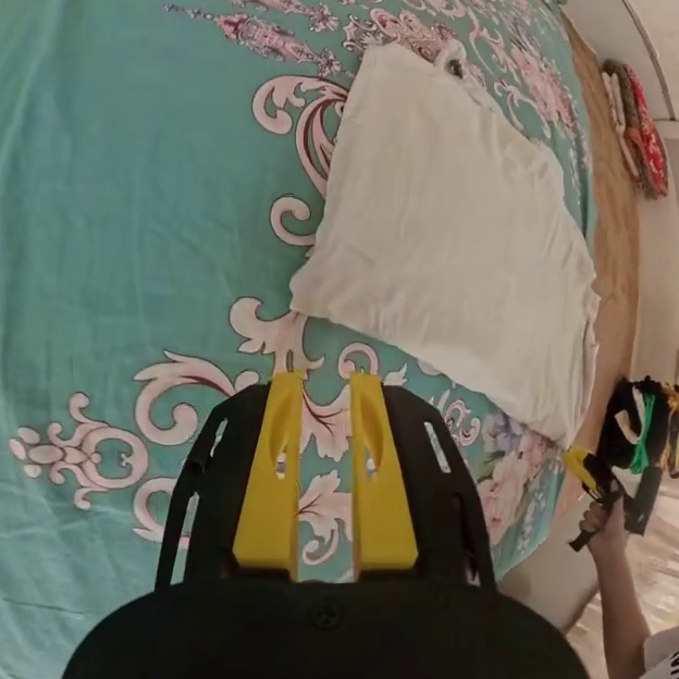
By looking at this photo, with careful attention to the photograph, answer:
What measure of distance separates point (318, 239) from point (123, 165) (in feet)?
0.354

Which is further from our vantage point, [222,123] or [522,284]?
[522,284]

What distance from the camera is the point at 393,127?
18.4 centimetres

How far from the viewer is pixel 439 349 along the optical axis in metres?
0.222

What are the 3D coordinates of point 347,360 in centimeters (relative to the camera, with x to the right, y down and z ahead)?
(0.5, 1.3, 18.5)

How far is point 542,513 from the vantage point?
42.6 cm

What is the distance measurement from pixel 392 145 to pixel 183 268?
0.153 meters

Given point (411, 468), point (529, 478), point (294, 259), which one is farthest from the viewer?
point (529, 478)

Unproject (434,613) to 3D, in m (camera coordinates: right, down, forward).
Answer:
(0.018, 0.050, 0.040)

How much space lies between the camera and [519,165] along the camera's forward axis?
0.881 ft

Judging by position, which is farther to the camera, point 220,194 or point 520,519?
point 520,519

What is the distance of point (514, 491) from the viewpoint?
1.110 ft

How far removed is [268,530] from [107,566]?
0.149m

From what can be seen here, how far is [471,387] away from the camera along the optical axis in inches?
10.00

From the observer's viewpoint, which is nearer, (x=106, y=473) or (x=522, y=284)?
(x=106, y=473)

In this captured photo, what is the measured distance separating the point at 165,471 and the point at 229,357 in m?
0.070

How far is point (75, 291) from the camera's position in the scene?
0.106 meters

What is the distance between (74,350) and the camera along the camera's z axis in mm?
108

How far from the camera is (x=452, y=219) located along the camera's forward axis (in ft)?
0.713

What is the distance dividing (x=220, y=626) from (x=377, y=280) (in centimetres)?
17.9

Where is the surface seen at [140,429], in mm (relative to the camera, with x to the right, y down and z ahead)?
(-98, 42, 128)

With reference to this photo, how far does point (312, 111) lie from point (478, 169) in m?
0.154

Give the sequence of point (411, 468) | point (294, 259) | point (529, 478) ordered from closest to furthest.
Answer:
point (411, 468) → point (294, 259) → point (529, 478)
